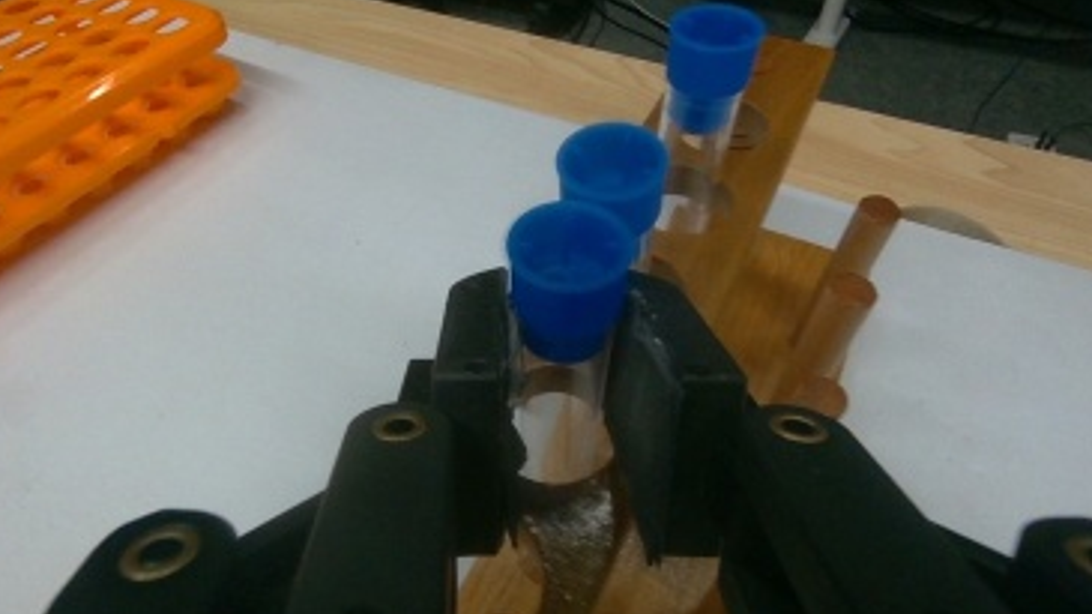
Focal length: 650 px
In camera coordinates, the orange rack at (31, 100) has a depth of 10.5 inches.
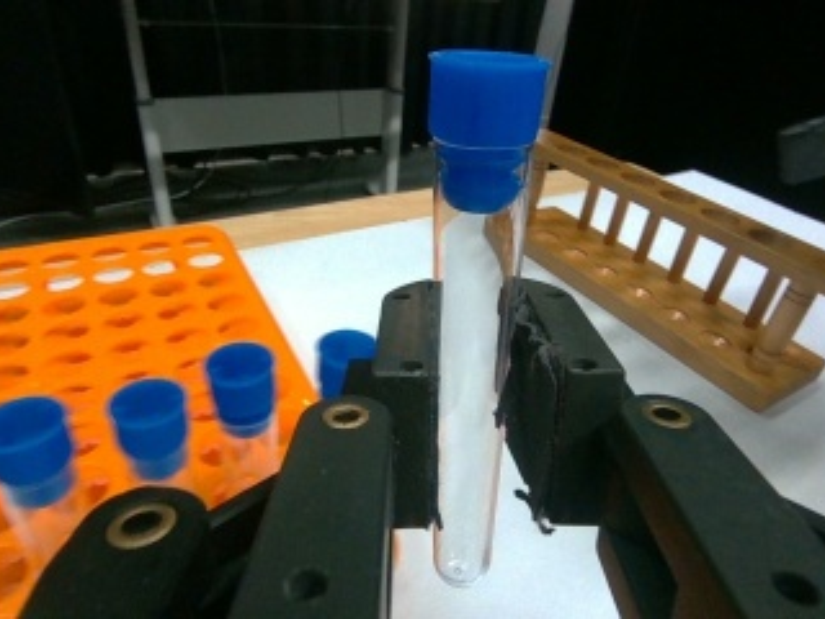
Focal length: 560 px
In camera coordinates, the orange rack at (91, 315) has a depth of 9.9 inches.
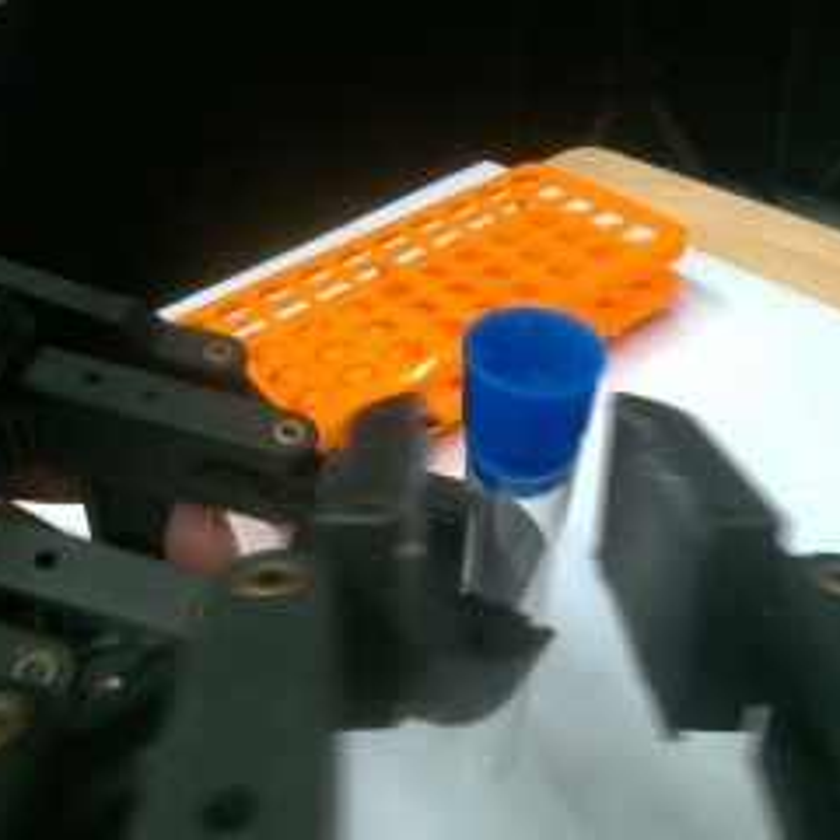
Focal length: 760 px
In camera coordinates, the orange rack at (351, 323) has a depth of 13.6 inches.
